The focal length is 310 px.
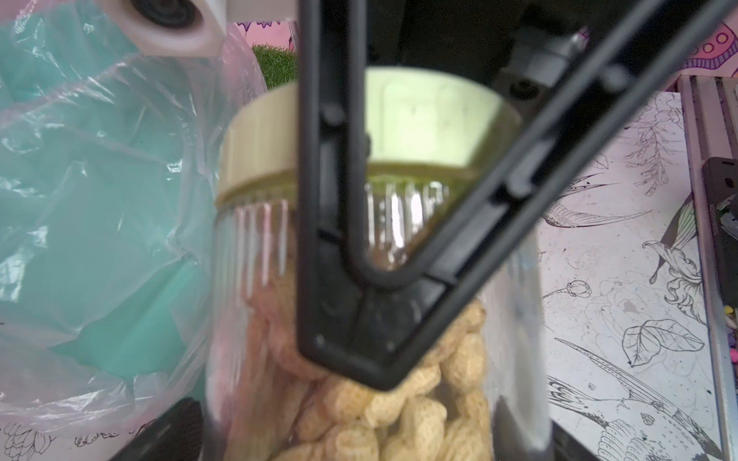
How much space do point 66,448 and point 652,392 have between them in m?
0.526

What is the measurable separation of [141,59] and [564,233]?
0.407 meters

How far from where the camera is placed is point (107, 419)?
0.182 meters

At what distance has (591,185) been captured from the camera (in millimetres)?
413

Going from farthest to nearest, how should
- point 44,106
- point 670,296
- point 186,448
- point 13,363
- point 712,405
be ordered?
point 670,296
point 712,405
point 13,363
point 44,106
point 186,448

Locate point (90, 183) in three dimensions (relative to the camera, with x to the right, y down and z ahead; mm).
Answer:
(-110, -17, 121)

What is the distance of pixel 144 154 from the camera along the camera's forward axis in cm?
13.8

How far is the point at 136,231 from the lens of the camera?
0.140 meters

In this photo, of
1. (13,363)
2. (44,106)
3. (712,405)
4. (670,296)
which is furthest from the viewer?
(670,296)

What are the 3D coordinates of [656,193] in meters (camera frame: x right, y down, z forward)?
(0.346, -0.042, 0.393)

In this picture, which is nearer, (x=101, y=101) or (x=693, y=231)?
(x=101, y=101)

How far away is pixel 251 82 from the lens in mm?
193

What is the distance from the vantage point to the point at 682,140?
0.443 m

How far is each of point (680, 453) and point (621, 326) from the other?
0.311ft

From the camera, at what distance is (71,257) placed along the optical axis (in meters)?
0.113

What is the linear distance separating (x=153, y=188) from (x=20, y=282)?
59mm

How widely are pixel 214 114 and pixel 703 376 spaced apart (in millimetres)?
409

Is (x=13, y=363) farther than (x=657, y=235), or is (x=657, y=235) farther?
(x=657, y=235)

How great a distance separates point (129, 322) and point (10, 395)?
2.53 inches

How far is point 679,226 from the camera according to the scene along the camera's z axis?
36.0 cm

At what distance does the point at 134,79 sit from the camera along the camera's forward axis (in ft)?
0.429

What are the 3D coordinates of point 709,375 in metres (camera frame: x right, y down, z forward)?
(0.282, 0.113, 0.268)

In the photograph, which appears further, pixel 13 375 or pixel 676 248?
pixel 676 248
